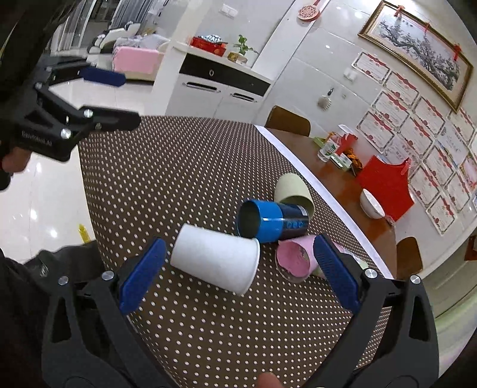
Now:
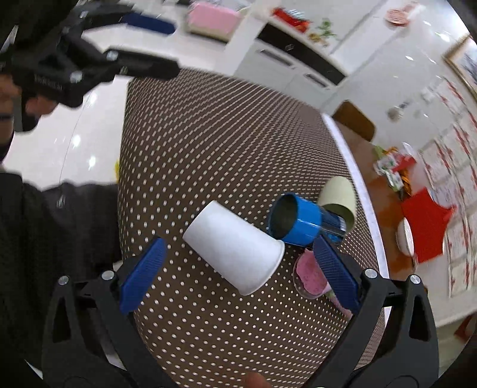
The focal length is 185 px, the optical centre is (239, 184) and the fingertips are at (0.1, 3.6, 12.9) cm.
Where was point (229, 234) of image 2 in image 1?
[209, 248]
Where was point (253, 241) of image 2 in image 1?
[232, 248]
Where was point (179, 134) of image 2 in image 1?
[137, 177]
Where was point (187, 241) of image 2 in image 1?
[175, 265]
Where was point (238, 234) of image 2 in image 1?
[217, 246]
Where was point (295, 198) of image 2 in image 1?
[254, 202]
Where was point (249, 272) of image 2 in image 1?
[236, 275]
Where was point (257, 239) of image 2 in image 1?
[234, 245]
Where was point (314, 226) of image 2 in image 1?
[279, 219]
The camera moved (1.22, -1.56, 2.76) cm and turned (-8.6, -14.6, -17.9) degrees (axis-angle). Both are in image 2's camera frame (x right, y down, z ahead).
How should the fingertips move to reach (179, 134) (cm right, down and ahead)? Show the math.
In image 1: (137, 177)
Lens distortion: too large to triangulate
Depth by eye ≈ 25.6 cm
Right of the camera ≈ -8.9 cm
Down from the camera ≈ -7.4 cm
Offset = (right, down, depth) - fingertips = (-8.9, -7.4, 25.6) - (0.1, 3.6, 12.9) = (-9.0, -11.0, 12.7) cm
Is that point where the fingertips would close? no
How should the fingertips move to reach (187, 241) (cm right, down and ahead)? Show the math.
In image 1: (175, 265)
Lens distortion: too large to triangulate
Depth by eye ≈ 17.4 cm
Right of the camera ≈ -5.3 cm
Down from the camera ≈ 5.7 cm
Offset = (right, down, depth) - fingertips = (-5.3, 5.7, 17.4) - (0.1, 3.6, 12.9) = (-5.4, 2.1, 4.5) cm
Is that point where the fingertips would close? no
